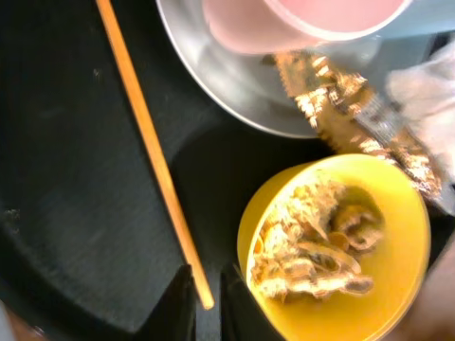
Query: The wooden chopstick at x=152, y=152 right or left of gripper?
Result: left
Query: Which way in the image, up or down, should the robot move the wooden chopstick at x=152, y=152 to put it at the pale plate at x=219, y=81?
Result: up
